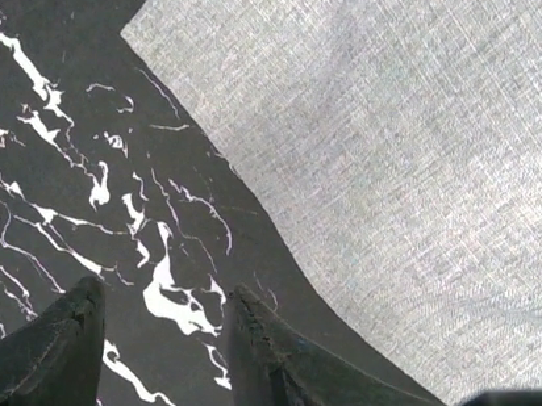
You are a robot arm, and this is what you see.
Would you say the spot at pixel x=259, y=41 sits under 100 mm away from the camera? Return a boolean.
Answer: false
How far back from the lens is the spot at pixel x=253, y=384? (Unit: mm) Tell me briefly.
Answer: It's 100 mm away.
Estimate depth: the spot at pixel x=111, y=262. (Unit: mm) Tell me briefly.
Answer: Looks like 261 mm.
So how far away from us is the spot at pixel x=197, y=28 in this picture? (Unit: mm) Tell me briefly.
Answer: Approximately 212 mm.
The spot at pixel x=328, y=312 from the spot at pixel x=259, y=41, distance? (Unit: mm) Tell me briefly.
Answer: 112 mm or so.
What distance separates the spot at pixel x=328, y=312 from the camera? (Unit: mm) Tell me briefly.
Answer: It's 241 mm away.
